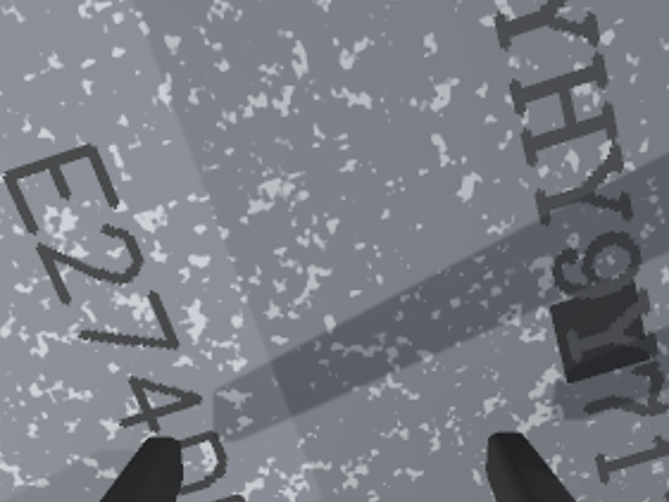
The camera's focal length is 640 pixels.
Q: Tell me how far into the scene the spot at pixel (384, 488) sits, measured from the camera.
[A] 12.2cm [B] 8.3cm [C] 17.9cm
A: [A]
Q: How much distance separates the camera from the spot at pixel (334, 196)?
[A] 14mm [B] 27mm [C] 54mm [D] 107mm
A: [D]
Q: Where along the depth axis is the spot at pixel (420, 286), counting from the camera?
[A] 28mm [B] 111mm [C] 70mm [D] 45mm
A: [B]
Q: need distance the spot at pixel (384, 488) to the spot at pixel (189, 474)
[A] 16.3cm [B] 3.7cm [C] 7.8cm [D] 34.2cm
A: [B]
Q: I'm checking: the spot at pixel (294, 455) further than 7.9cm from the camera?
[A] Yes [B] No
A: [A]
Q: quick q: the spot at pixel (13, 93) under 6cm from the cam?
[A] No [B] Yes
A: [A]
